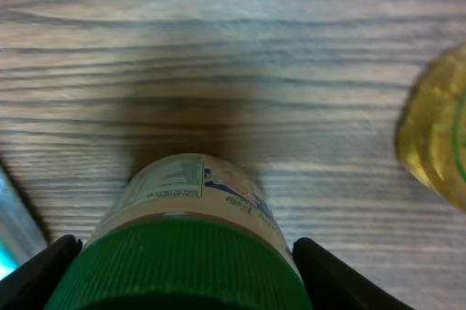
Sweeping the green ribbed lid at column 170, row 263 closer to the yellow bottle at column 444, row 143: fingers go on which side of the green ribbed lid at column 170, row 263, right or left, in the camera view?
Answer:
Left
To move the view from the yellow bottle at column 444, row 143 over to the green ribbed lid at column 170, row 263, should the frame pan right or left?
Answer:
Left
For a time-of-flight sensor at the lens, would the yellow bottle at column 444, row 143 or the green ribbed lid at column 170, row 263 return its echo earlier? Answer the green ribbed lid at column 170, row 263 or the yellow bottle at column 444, row 143.
Answer:
The green ribbed lid
Suppose you tipped the photo onto its side so its top edge faced right. Which of the green ribbed lid at column 170, row 263 or the yellow bottle at column 444, row 143 would sit nearer the right edge?
Answer:
The yellow bottle
To touch the yellow bottle at column 444, row 143, would the camera have to travel farther than the green ribbed lid at column 170, row 263 is from it?
Answer:
Yes
